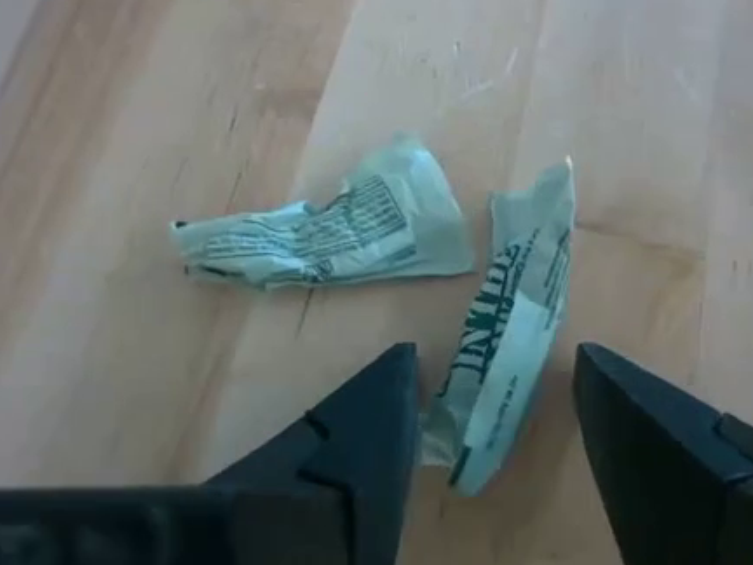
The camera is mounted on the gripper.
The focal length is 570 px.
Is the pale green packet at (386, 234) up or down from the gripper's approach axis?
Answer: up
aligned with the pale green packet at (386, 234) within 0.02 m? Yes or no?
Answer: no
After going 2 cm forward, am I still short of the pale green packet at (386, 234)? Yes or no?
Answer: no
